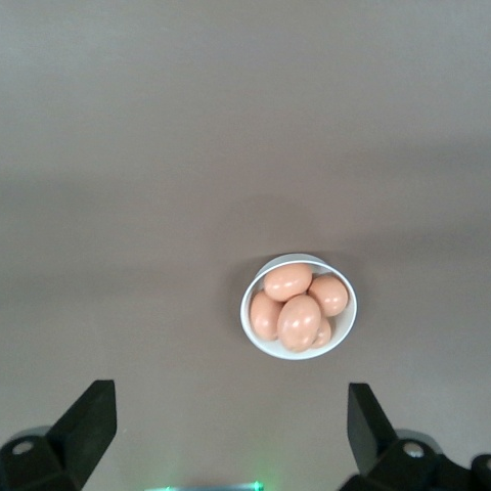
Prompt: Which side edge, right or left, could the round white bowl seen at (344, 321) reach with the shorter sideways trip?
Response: Right.

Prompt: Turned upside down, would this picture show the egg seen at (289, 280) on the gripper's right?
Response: No.

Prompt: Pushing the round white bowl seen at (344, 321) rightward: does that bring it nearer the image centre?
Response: No.

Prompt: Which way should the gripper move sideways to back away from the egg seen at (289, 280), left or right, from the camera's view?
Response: Left.

